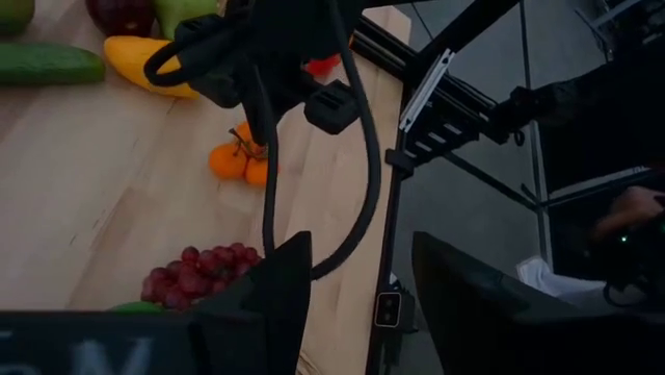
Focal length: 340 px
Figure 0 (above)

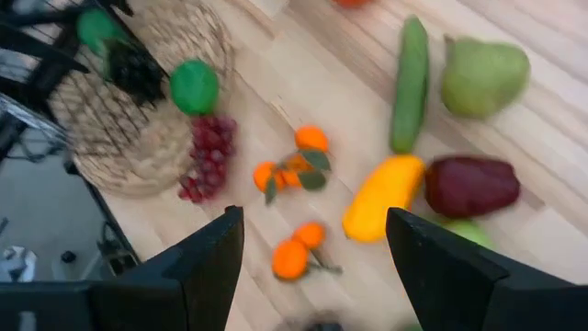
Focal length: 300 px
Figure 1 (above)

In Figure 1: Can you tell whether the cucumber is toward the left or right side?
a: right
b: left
a
